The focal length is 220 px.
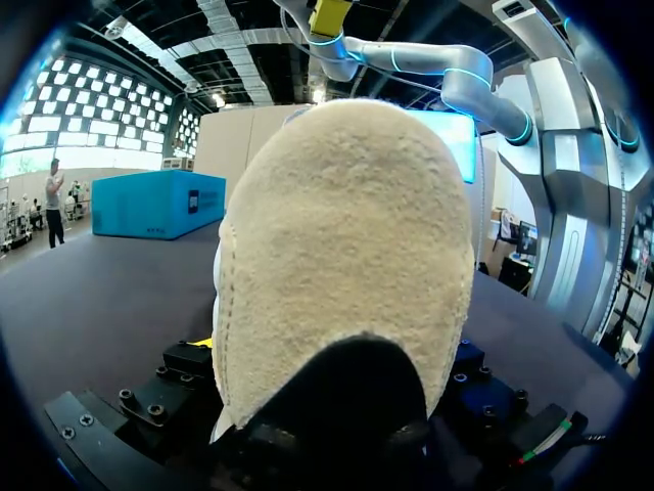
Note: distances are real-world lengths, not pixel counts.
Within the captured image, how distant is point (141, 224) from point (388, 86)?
584.1 cm

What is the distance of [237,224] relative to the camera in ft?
0.21

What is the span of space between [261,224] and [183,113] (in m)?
7.32

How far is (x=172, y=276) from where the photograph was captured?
0.21 m

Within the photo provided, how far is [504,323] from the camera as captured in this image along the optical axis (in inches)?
6.90

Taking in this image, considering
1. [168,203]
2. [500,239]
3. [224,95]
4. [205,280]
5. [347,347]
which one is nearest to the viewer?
[347,347]

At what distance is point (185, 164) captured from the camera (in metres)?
3.21

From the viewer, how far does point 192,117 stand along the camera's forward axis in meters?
4.71

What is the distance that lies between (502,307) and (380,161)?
29.8cm

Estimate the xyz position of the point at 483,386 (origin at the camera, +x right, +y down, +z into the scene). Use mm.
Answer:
(70, 59, 61)

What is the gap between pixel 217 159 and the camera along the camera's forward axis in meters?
2.21

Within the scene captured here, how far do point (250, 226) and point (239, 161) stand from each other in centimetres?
255.7

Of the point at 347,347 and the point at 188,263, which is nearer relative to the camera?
the point at 347,347

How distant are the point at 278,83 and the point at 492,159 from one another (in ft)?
18.10

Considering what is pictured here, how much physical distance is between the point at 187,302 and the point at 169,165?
4417 mm

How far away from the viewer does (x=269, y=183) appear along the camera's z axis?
6.2cm

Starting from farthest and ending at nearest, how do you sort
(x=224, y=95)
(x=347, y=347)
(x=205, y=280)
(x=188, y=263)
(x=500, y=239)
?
(x=224, y=95) → (x=500, y=239) → (x=188, y=263) → (x=205, y=280) → (x=347, y=347)

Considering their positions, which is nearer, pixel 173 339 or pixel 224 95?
pixel 173 339

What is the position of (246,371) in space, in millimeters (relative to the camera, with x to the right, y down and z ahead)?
(-25, 38, 58)

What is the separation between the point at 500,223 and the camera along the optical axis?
7.279ft

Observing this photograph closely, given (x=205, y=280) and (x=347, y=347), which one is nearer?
(x=347, y=347)

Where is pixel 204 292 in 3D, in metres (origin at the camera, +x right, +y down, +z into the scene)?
(-0.123, 0.042, 0.195)

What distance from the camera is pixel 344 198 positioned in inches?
2.37
